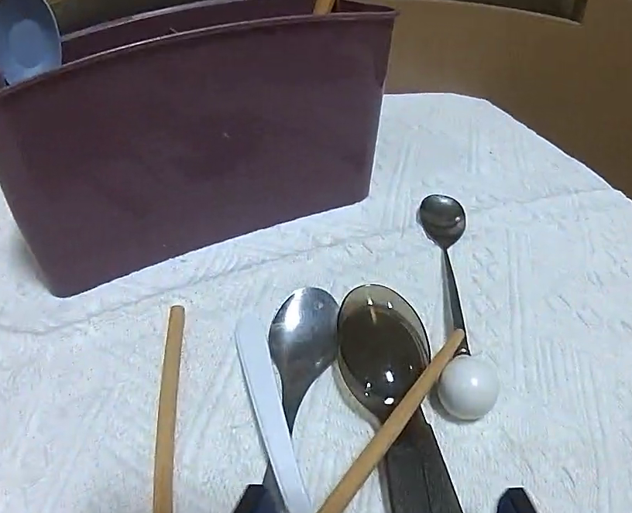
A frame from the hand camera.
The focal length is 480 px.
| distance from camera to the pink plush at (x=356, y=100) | no pink plush in this image |
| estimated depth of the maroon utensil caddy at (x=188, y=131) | 18.2 cm |
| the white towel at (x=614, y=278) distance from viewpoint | 18.7 cm |
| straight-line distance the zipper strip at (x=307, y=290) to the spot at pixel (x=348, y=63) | no zipper strip in view |
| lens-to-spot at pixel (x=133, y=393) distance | 14.7 cm |
